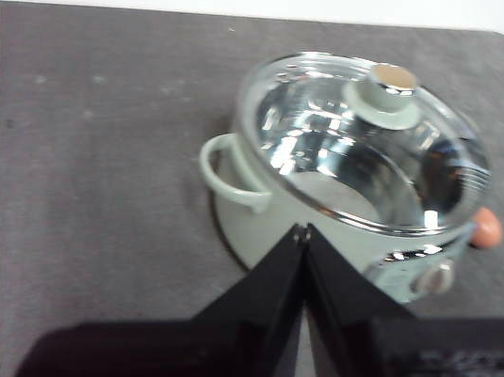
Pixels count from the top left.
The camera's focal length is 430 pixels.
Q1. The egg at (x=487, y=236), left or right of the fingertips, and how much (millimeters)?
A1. right by 214 mm

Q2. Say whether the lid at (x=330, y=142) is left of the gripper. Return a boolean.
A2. false

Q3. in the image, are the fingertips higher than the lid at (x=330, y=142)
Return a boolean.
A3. false

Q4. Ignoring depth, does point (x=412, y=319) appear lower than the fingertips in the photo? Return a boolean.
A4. true

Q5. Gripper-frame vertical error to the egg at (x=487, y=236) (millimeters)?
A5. down by 194 mm

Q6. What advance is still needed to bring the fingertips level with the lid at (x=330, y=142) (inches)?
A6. approx. 13.7 in

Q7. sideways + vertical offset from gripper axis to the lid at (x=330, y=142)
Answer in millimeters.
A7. right by 31 mm, then down by 90 mm

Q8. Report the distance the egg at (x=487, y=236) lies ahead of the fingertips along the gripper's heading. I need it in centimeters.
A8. approx. 31.6 cm

